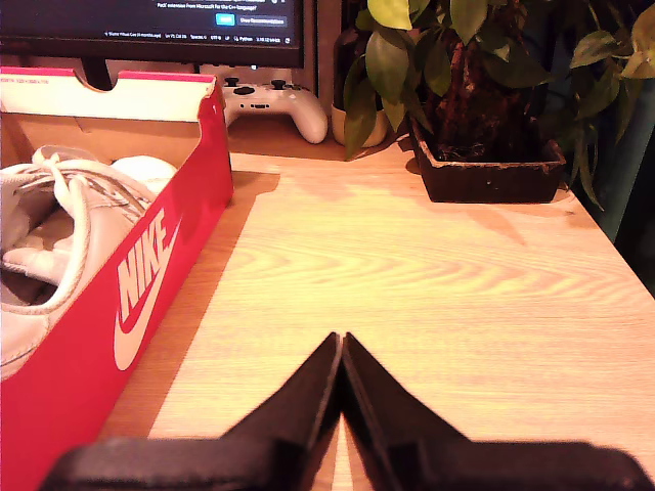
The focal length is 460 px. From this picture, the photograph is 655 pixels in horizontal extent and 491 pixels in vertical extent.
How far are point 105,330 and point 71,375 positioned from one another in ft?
0.101

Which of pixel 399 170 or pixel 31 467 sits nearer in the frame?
pixel 31 467

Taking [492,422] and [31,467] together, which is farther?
[492,422]

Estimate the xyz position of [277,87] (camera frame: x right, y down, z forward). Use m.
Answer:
(-0.066, -0.186, 0.548)

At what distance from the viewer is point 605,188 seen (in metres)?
0.561

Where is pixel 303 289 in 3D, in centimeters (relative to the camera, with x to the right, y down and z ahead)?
(-2.2, 3.2, 33.7)

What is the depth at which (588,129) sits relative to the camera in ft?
1.457

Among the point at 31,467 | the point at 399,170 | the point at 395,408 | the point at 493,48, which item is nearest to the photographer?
the point at 395,408

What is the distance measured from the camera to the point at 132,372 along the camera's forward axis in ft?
0.897

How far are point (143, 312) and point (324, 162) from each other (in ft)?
0.941

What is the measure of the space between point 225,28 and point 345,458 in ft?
1.163

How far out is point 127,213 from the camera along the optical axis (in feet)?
0.930

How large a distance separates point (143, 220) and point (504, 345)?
230 mm

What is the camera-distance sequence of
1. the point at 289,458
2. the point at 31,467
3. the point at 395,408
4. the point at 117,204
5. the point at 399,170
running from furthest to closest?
the point at 399,170
the point at 117,204
the point at 31,467
the point at 395,408
the point at 289,458

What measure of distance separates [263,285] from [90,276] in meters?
0.125

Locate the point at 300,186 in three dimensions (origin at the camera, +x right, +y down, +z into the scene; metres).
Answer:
(-0.033, -0.059, 0.464)

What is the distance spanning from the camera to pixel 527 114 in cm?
48.4

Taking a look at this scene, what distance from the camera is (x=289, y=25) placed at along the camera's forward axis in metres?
0.394

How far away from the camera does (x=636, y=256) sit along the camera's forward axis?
2.044 ft

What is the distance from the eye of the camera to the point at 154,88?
1.267 ft

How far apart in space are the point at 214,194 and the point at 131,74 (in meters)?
0.117

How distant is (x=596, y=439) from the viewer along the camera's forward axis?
24.2 centimetres

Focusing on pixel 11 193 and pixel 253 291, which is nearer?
pixel 11 193
